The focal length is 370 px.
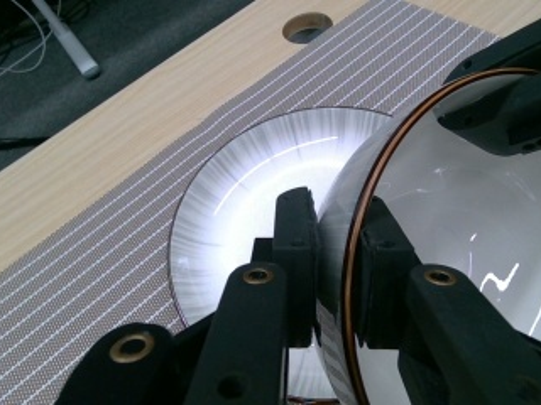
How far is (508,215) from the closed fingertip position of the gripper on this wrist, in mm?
83

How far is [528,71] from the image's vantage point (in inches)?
3.39

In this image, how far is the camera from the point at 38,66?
1.668m

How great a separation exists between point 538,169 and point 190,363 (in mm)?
140

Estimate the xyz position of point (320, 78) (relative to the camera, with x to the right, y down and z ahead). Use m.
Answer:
(0.044, -0.108, 0.316)

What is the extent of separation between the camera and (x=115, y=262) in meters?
0.266

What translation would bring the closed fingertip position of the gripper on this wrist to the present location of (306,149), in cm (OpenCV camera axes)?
(0.9, -4.6, 15.0)

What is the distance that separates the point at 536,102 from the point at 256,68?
0.289 metres

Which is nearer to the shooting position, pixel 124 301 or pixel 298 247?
pixel 298 247

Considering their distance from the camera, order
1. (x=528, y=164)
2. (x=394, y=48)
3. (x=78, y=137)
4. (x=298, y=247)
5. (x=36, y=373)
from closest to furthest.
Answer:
(x=298, y=247)
(x=528, y=164)
(x=36, y=373)
(x=394, y=48)
(x=78, y=137)

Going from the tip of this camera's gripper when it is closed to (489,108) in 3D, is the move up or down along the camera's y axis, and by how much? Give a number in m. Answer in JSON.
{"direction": "up", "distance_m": 0.030}

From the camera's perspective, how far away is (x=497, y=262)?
0.466 ft

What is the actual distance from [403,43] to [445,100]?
264mm

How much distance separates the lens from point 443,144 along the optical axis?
124 millimetres

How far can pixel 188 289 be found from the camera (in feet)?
0.703

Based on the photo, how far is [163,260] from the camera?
0.257m

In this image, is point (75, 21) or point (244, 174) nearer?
point (244, 174)

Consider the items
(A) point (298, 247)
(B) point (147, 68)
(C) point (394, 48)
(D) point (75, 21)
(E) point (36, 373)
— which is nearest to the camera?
(A) point (298, 247)

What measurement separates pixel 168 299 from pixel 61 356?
0.241 ft

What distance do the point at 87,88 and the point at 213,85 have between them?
1389mm

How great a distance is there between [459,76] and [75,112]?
5.237 feet

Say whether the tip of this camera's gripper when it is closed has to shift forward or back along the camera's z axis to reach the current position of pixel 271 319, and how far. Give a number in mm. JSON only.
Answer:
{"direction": "back", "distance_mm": 54}

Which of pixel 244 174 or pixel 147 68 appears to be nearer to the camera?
pixel 244 174

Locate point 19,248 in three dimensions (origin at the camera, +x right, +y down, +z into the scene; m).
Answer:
(-0.191, 0.036, 0.293)

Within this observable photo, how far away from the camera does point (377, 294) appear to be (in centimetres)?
7.3

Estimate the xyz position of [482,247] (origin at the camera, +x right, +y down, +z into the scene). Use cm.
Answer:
(8.7, 1.8, 14.5)

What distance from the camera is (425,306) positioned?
0.060 m
